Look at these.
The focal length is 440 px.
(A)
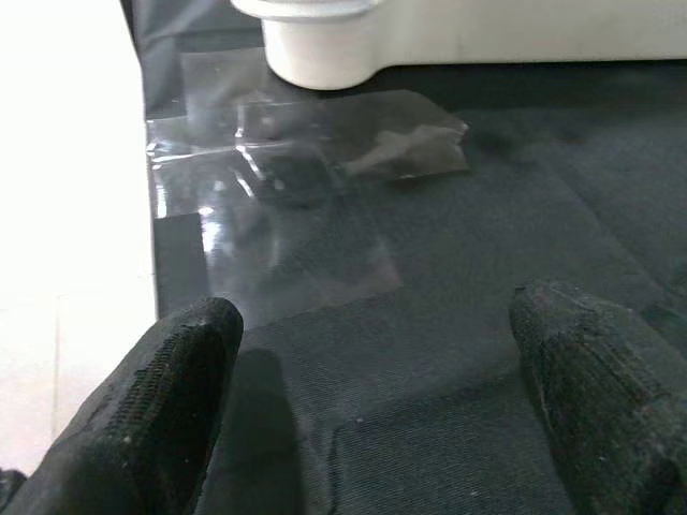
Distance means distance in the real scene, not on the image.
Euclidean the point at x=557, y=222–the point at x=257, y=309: 10.7 cm.
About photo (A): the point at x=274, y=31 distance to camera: 17.5 cm.
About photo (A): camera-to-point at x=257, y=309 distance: 12.2 cm.
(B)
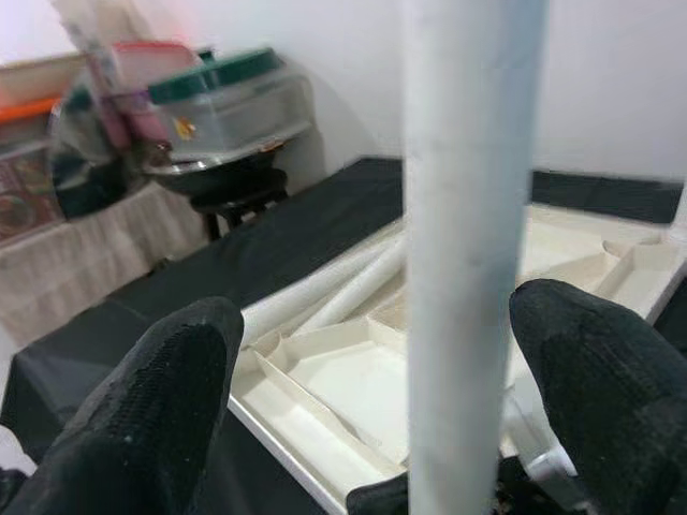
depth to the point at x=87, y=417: 6.0 cm.
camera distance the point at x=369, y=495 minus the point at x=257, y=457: -16.4 cm.
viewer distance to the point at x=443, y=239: 10.0 cm.
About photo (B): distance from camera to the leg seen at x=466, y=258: 10.0 cm.
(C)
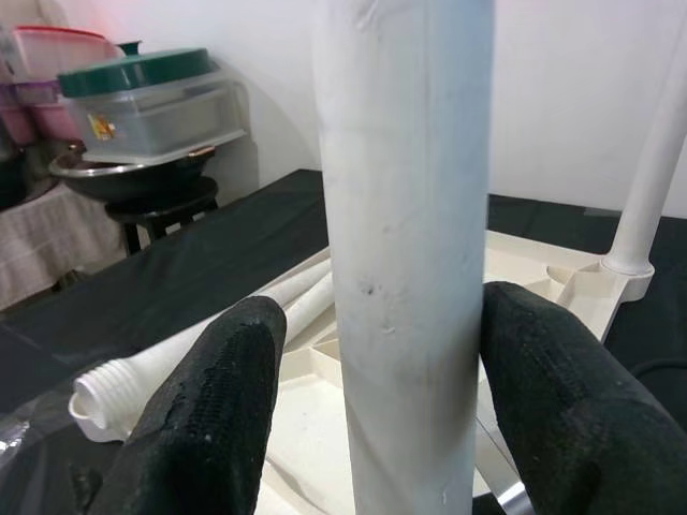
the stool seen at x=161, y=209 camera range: 93.2 cm.
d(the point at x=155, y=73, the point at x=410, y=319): 93.6 cm.
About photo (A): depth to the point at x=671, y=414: 5.6 cm.
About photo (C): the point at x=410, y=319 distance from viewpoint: 8.2 cm.
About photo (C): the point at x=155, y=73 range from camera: 85.2 cm.
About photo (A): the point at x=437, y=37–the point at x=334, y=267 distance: 12.3 cm.
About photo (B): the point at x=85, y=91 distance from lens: 108.5 cm.
